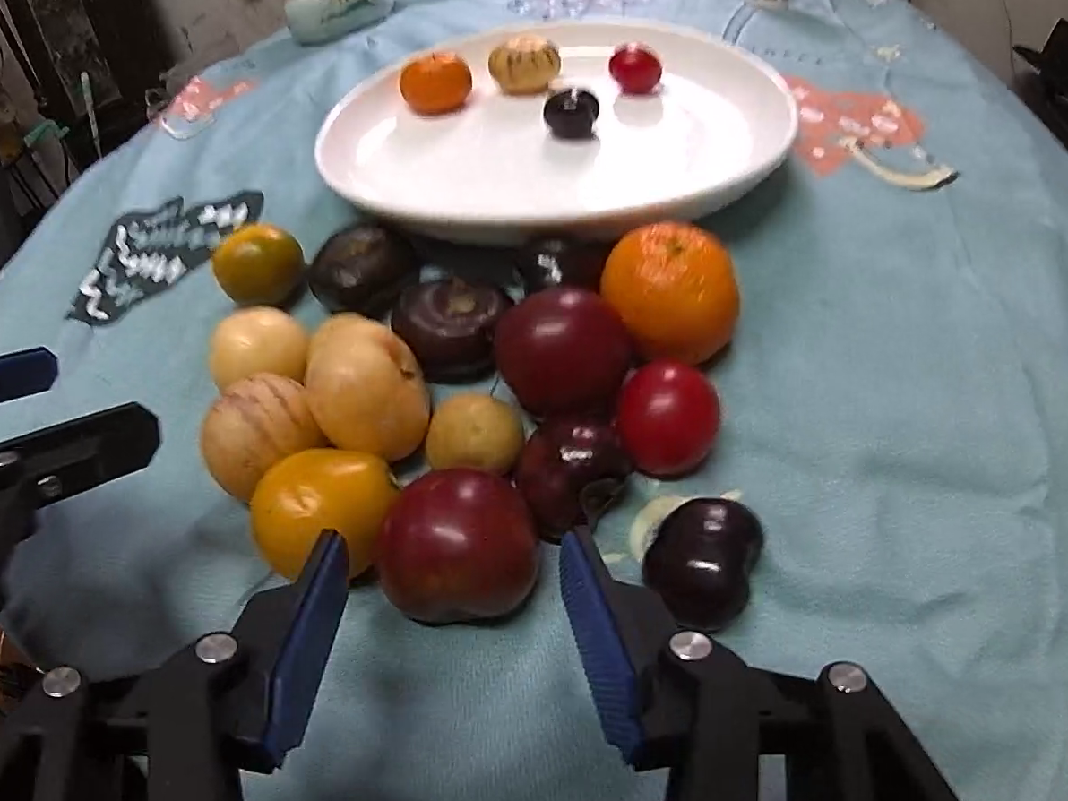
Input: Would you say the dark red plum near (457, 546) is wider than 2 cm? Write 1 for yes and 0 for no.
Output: 1
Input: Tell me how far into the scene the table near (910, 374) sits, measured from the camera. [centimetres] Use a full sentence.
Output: The table near (910, 374) appears at a camera distance of 14.4 cm.
